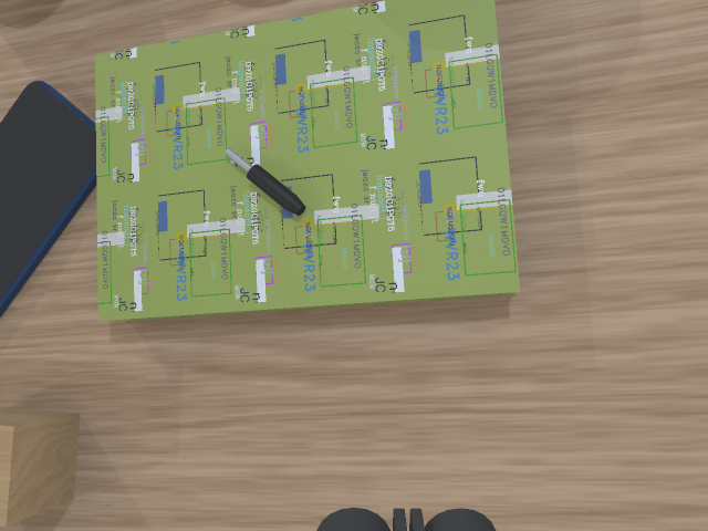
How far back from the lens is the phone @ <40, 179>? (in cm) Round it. 34 cm.
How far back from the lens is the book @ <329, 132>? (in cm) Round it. 29 cm.
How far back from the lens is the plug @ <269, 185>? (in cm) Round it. 28 cm.
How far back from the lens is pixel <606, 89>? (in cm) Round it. 28 cm.
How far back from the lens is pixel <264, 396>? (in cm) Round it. 31 cm.
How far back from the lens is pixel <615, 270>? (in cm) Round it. 27 cm.
